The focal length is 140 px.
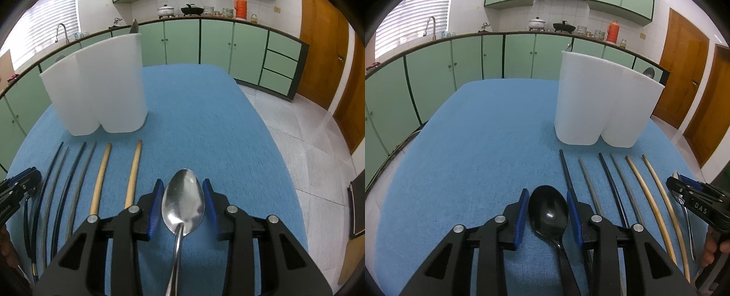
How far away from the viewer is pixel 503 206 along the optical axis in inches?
4.77

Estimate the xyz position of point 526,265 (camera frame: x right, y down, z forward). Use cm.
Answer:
(-1.7, 9.5, 8.4)

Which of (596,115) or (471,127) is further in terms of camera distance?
(471,127)

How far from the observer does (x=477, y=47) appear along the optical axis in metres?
1.135

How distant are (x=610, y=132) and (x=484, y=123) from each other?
198 mm

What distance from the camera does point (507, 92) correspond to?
305 mm

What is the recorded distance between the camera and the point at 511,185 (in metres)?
0.139

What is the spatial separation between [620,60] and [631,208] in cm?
166.6

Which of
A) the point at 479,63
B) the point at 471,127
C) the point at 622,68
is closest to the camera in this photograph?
the point at 622,68

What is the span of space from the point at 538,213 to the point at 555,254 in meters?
0.040

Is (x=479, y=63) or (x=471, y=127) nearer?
(x=471, y=127)

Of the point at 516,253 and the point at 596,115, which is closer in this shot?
the point at 516,253

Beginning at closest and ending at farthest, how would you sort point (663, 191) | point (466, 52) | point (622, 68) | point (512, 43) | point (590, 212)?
point (590, 212) → point (622, 68) → point (663, 191) → point (466, 52) → point (512, 43)

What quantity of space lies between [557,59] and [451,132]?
167.9 centimetres

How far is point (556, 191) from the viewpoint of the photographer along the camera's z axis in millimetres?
122

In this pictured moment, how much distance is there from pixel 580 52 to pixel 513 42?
2.921 feet

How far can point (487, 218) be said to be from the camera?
0.109m

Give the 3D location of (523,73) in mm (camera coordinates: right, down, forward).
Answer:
(-325, -1031, 1734)

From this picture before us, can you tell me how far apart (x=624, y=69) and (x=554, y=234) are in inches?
7.01

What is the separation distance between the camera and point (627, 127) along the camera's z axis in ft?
0.611

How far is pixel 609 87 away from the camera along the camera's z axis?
13.8 centimetres

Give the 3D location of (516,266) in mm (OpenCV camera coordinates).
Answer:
(-26, 95, 82)

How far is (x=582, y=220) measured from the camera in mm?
75
